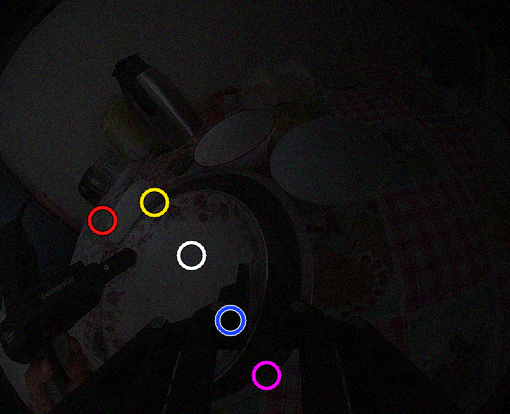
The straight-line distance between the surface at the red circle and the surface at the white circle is 480 millimeters.
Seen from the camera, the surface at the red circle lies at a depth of 457 millimeters.
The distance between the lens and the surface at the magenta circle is 87 millimeters.
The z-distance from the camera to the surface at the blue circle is 77 millimeters.
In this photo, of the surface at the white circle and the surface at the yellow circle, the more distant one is the surface at the yellow circle.
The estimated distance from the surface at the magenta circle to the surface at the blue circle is 51 millimeters.
